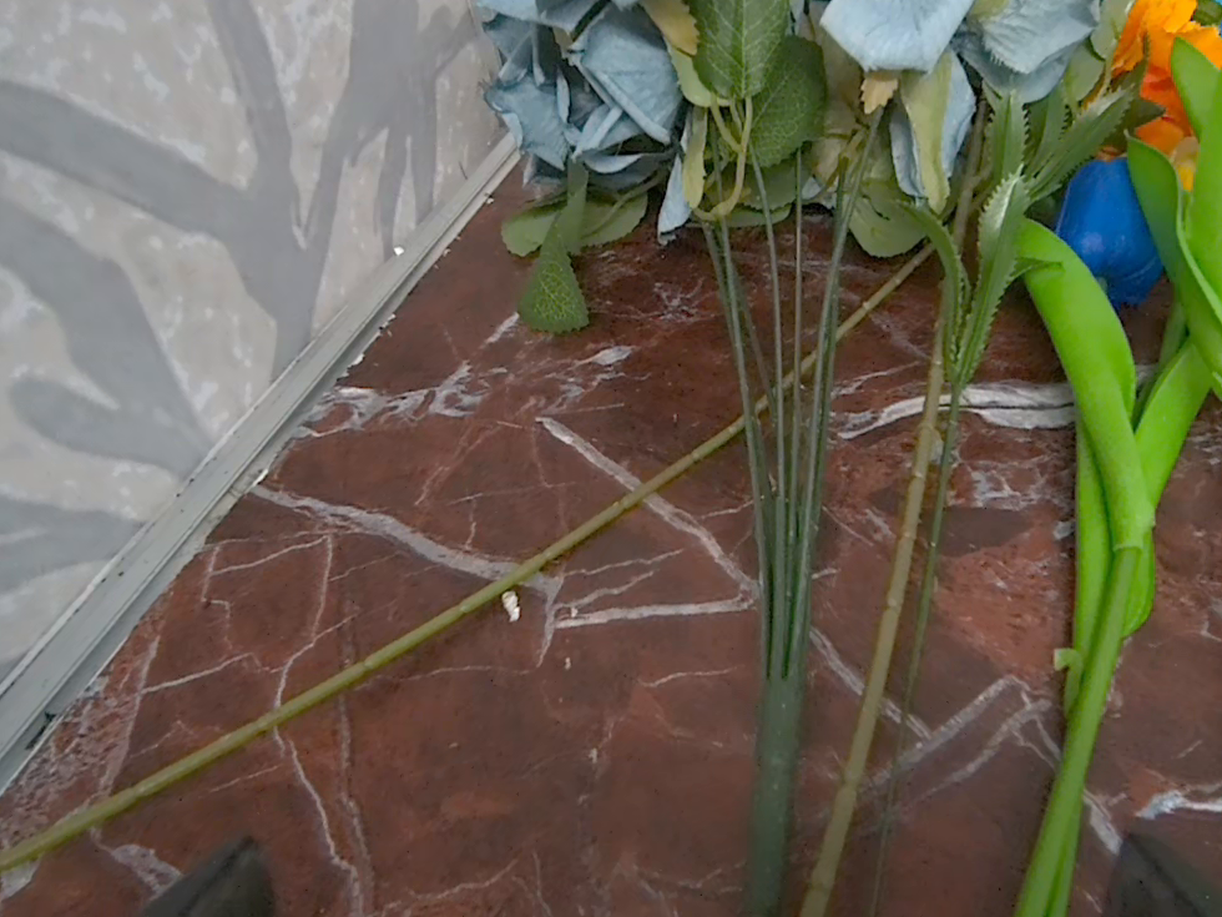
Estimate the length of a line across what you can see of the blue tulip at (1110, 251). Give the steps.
Real size ≈ 4.2 cm
Edge pixels: (1080, 169), (1130, 305)
Size in the image = √((1130 − 1080)² + (305 − 169)²) = 145 px
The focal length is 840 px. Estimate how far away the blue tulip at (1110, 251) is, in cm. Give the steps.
Depth = focal length × real size ÷ size in the image = 840 × 4.2 ÷ 145 = 24.3 cm
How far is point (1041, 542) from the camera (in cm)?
21.6
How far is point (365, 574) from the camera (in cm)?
22.8
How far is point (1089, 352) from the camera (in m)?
0.225
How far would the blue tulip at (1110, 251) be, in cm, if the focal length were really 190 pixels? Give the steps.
Depth = focal length × real size ÷ size in the image = 190 × 4.2 ÷ 145 = 5.5 cm
